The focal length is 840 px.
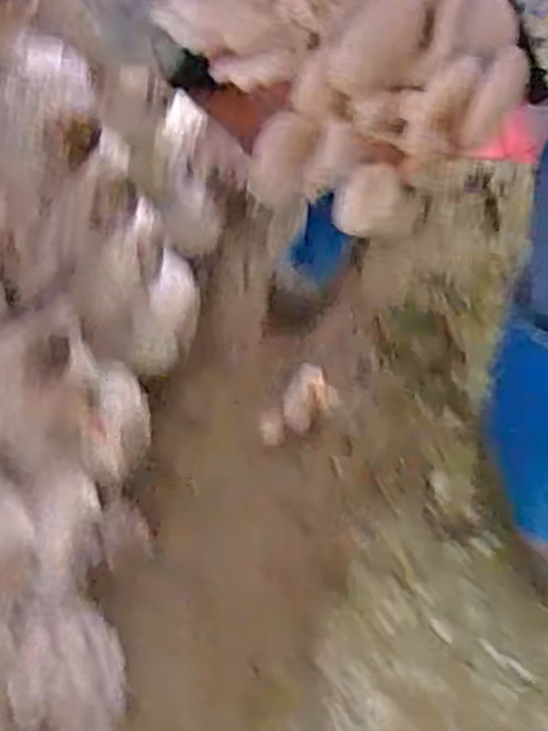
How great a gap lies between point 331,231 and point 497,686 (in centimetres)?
64.0

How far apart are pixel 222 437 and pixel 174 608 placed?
0.693 ft

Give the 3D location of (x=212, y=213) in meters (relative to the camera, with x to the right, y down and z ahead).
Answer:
(-0.073, -0.185, 1.035)

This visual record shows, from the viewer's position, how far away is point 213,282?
1173 mm

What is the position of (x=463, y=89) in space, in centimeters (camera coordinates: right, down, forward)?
(7.9, -11.5, 34.5)

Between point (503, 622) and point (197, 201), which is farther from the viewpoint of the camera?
point (197, 201)

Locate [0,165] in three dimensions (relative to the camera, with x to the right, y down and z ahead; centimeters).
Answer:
(-21.1, -15.5, 67.5)

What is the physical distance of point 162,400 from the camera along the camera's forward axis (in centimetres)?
108.2

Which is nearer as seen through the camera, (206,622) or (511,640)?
(511,640)

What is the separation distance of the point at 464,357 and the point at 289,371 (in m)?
0.249

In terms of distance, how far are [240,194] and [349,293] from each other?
0.190 m

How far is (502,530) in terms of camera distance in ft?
2.574

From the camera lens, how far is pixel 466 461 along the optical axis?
838 millimetres

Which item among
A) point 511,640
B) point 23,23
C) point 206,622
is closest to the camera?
point 23,23

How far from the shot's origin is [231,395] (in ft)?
3.535

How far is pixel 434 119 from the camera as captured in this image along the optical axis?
13.69 inches

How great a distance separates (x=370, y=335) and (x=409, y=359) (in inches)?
2.84

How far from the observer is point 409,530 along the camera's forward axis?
0.915 metres

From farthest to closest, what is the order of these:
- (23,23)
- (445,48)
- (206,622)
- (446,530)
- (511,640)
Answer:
(206,622)
(446,530)
(511,640)
(23,23)
(445,48)

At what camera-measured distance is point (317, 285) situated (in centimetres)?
112.9

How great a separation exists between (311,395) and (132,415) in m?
0.223

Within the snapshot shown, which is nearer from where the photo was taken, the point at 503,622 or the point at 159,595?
the point at 503,622

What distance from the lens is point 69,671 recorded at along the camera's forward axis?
2.624ft
